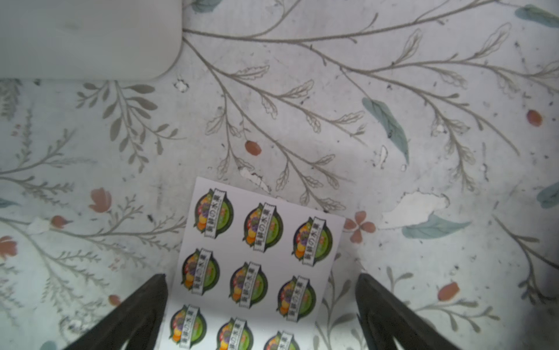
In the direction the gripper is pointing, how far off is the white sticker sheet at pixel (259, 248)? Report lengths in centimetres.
~0.7 centimetres
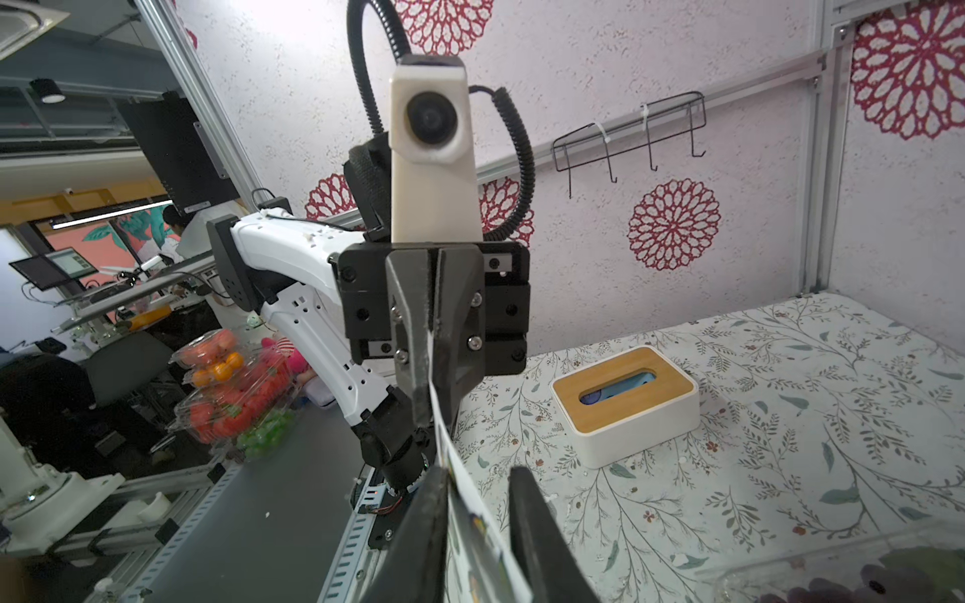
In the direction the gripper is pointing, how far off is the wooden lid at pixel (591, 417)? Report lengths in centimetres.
~28.3 centimetres
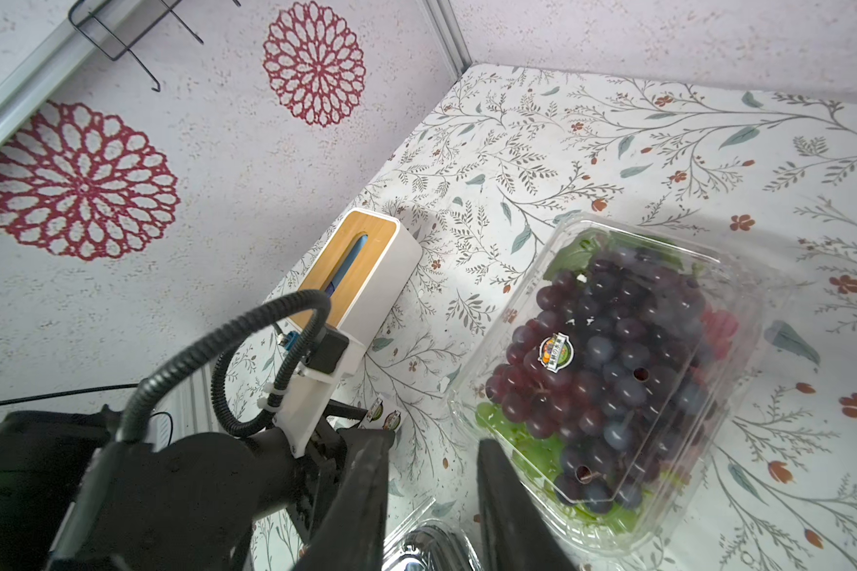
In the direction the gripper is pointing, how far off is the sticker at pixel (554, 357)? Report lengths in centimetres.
~11.0 centimetres
